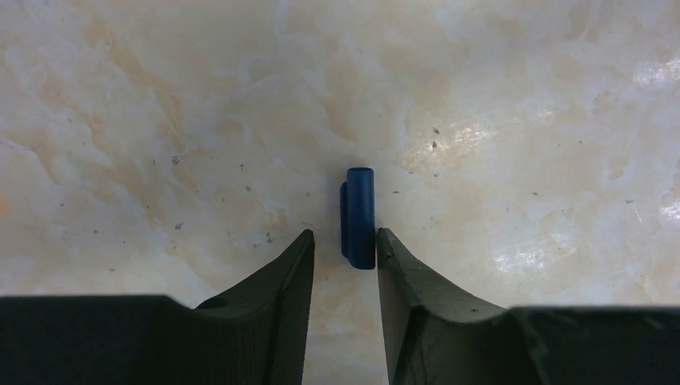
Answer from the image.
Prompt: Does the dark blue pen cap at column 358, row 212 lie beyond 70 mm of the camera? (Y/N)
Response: Y

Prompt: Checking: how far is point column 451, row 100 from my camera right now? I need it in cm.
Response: 13.8 cm

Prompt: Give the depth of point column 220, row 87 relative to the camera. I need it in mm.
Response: 139 mm

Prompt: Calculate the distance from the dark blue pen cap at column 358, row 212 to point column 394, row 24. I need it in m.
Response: 0.074 m

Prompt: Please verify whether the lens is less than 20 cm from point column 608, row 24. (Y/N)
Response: Y

